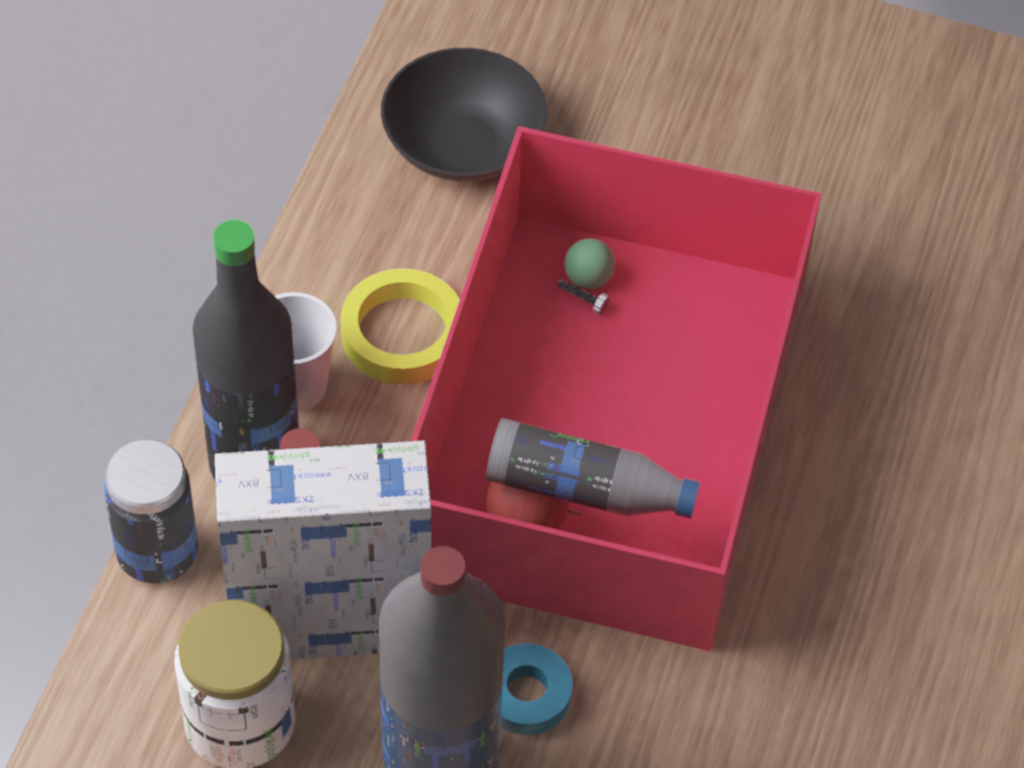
How far into the scene is the bolt seen at column 587, row 297, counting from the camera? (Unit: metres)
=> 2.3 m
How far into the scene is pixel column 634, row 186, counting from the camera? (Unit: metres)
=> 2.3 m
How far into the scene is the jar seen at column 235, row 684, counting from the camera? (Unit: metres)
=> 2.0 m
How far into the scene is pixel column 470, row 273, counting from the camera? (Unit: metres)
=> 2.2 m
How far into the scene is pixel column 624, row 293, counting from the camera? (Unit: metres)
=> 2.4 m
How far into the scene is pixel column 478, row 337, counting from the camera? (Unit: metres)
=> 2.3 m
What's the distance from my viewpoint to pixel column 689, row 179? (Unit: metres)
=> 2.3 m
